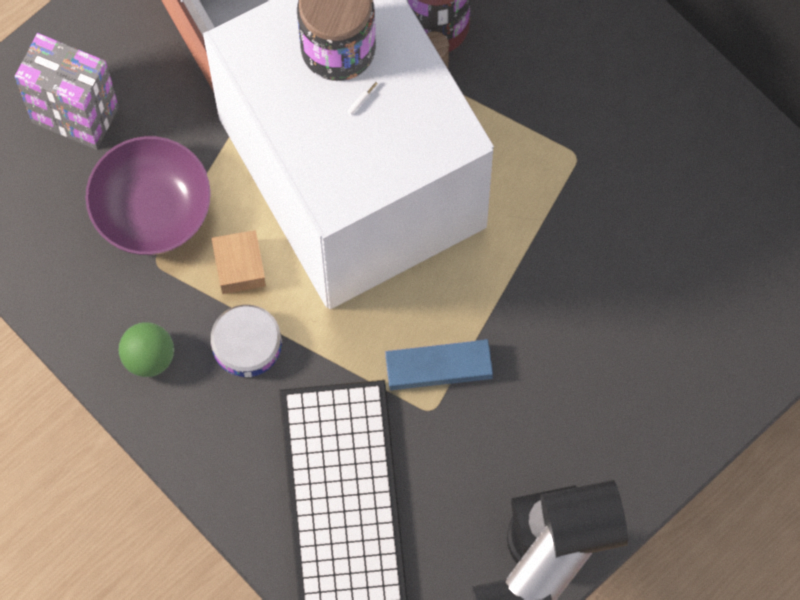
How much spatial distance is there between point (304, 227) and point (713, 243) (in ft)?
1.774

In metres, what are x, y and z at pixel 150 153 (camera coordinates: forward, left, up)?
(3.357, 0.311, 0.183)

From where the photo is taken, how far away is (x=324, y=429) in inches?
128.23

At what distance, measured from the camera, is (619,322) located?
3314 mm

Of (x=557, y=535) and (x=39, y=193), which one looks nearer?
(x=557, y=535)

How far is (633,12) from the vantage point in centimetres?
343.8

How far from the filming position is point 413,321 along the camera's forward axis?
331.5 cm

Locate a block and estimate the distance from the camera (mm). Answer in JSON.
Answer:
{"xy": [238, 262], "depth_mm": 3301}

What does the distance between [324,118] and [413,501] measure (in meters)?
0.486

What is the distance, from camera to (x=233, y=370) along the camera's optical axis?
3271 millimetres

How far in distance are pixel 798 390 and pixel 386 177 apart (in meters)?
0.598

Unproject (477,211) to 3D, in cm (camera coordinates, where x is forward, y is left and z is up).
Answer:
(327.1, -9.4, 10.8)

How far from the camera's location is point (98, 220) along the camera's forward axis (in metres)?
3.326

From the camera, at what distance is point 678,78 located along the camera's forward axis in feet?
11.191

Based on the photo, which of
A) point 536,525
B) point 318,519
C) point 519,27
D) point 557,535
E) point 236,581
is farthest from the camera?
point 236,581

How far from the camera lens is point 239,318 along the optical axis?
328.1 centimetres

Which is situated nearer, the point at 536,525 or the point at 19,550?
the point at 536,525

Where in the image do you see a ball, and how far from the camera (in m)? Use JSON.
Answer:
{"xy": [146, 349], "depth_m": 3.238}

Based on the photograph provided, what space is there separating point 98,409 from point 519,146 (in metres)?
0.621
